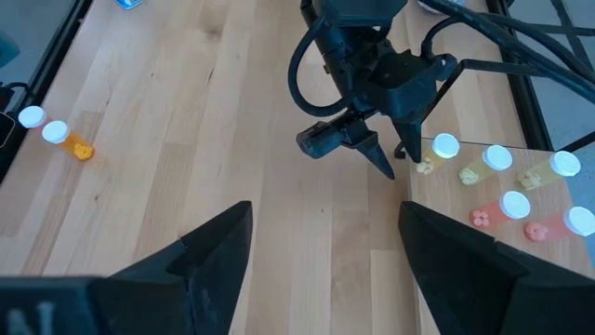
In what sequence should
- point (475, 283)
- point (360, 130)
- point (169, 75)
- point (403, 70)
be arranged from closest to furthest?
1. point (475, 283)
2. point (403, 70)
3. point (360, 130)
4. point (169, 75)

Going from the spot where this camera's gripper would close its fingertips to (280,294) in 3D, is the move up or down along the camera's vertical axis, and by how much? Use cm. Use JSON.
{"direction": "down", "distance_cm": 12.6}

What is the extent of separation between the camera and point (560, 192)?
362 mm

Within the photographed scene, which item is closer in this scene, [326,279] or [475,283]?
[475,283]

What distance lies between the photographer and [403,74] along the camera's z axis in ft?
0.810

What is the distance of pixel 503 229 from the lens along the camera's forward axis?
339 millimetres

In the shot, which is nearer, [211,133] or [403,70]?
[403,70]

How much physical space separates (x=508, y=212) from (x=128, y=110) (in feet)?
1.593

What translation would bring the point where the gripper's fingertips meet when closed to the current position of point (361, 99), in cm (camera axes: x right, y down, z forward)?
(5.1, -8.2, 17.2)

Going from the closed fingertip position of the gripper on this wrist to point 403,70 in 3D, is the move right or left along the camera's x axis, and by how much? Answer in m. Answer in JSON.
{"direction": "right", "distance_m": 0.080}

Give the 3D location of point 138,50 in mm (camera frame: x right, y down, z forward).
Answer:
(-252, -187, 481)

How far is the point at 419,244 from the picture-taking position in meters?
0.092

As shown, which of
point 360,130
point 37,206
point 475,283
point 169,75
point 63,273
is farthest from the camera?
point 169,75

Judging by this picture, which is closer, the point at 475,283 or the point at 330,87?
the point at 475,283

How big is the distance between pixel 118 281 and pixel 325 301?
1.100 ft

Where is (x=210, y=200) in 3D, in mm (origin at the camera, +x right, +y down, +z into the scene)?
(-107, 43, 383)

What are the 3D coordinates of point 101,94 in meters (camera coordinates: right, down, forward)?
(-0.286, -0.107, 0.442)

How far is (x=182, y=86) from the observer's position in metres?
0.456

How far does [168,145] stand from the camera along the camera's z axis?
0.412m

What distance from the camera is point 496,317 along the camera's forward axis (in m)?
0.063

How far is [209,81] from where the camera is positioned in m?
0.462

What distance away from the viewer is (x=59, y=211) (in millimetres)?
366

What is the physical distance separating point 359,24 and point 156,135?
0.314 m

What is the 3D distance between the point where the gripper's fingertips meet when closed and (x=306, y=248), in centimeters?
26.7

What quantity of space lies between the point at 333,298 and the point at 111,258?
26.1cm

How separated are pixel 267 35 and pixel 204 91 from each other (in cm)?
15.1

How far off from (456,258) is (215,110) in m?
0.411
